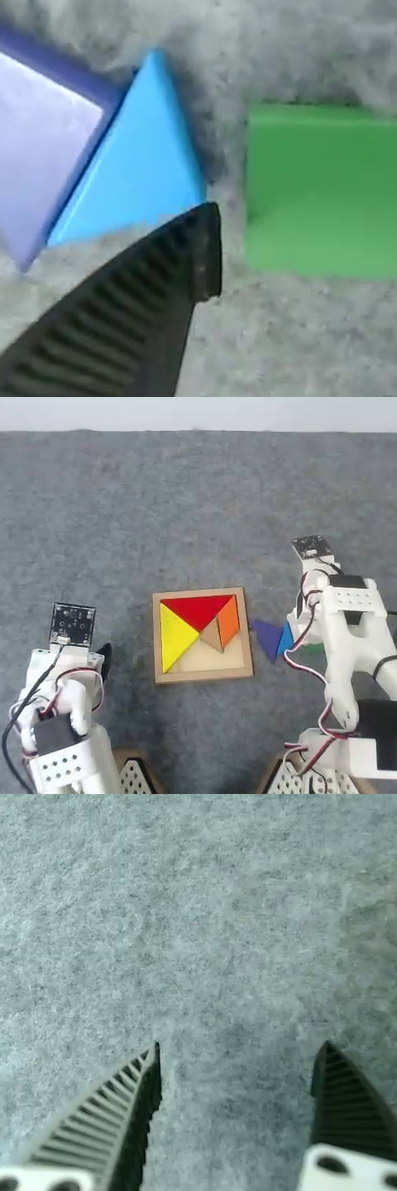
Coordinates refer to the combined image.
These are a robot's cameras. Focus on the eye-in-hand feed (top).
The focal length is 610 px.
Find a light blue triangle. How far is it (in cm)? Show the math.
Position in the image: (135, 167)
Endpoints: (99, 146), (202, 202)
Span in the image = sqrt((202 - 99)**2 + (202 - 146)**2) = 117 px
Real span ~ 2.4 cm
Distance = focal length * real span / span in the image = 610 * 2.4 / 117 = 12.5 cm
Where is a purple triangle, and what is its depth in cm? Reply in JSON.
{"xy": [0, 116], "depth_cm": 11.9}
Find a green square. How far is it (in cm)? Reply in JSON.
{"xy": [335, 190], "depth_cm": 12.4}
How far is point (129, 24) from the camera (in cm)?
12.1
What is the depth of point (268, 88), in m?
0.125
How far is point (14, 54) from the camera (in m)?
0.115
